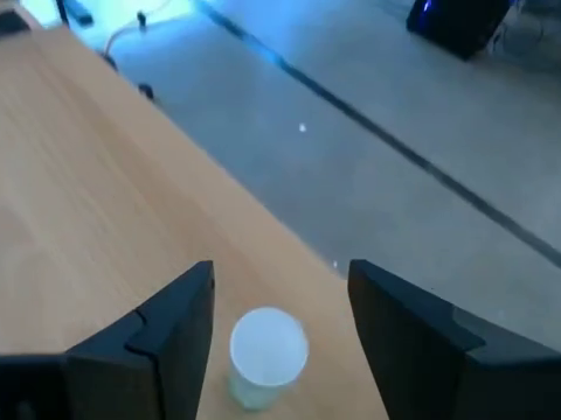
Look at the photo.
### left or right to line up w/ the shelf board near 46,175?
left

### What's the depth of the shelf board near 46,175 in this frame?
23.2 cm

